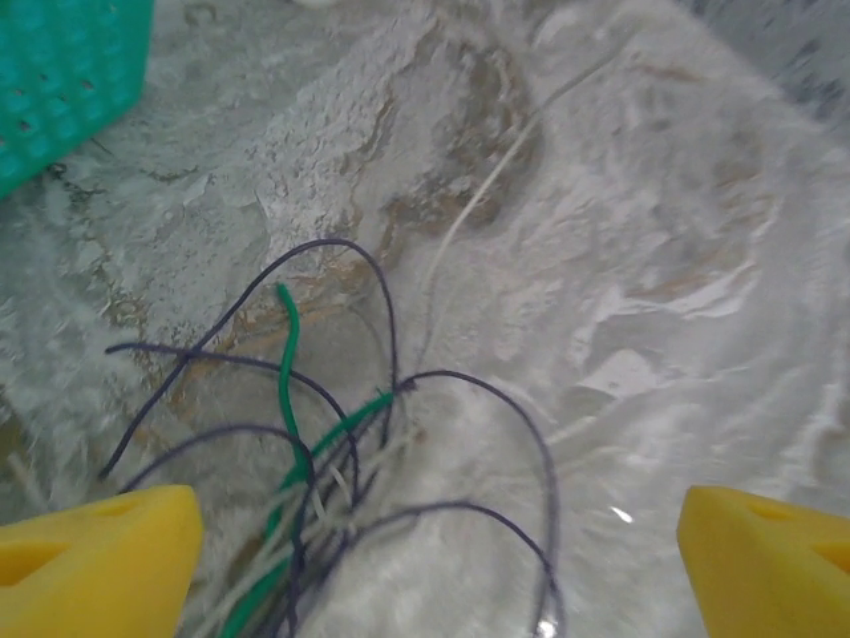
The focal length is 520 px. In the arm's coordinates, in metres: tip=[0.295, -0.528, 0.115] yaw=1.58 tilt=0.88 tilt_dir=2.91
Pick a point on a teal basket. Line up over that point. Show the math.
Teal basket: at (72, 53)
Where the gripper would land: (366, 527)
Gap right in the picture ≈ -0.095 m
Gap up in the picture ≈ 0.118 m
Picture right, in the arm's axes = (cos(yaw), sin(yaw)) = (cos(1.58), sin(1.58)) = (-0.009, 1.000)
Picture up, in the arm's axes = (-sin(yaw), cos(yaw)) = (-1.000, -0.009)
Move = gap right × picture right + gap up × picture up = -0.095 × (-0.009, 1.000) + 0.118 × (-1.000, -0.009) = (-0.117, -0.096) m
Goal = tip + move = (0.295, -0.528) + (-0.117, -0.096) = (0.178, -0.624) m
Length of the move = √((-0.117)² + (-0.096)²) = 0.151 m
Lined up before moving (within 0.02 m)? 0.151 ≥ 0.02, so no
